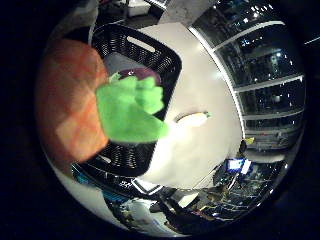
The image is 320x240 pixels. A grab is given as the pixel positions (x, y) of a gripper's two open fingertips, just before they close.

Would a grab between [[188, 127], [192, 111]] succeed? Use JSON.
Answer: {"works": true}

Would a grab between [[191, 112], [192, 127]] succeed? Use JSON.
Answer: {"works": true}

